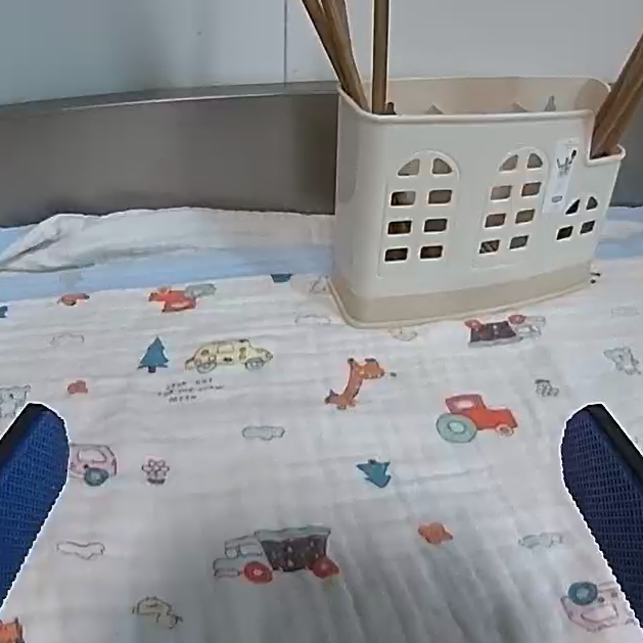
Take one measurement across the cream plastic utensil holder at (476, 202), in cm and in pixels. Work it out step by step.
Actual size ≈ 15.2 cm
Edges: (476, 79), (479, 310)
Size in the image = √((479 - 476)² + (310 - 79)²) = 231 px
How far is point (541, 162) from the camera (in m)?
0.360
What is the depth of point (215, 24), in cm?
43.9
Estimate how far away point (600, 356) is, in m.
0.369
